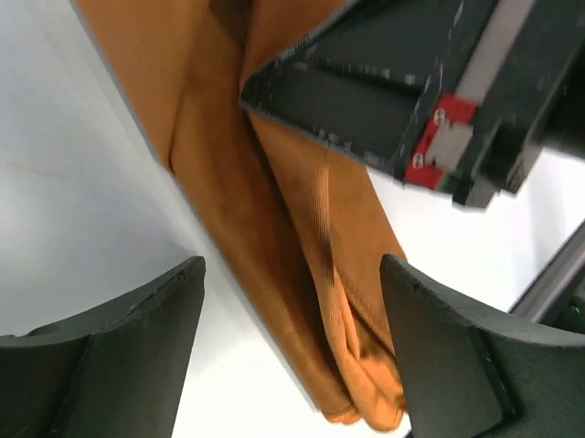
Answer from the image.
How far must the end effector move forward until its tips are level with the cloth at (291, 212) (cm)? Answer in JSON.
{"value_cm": 2.2}
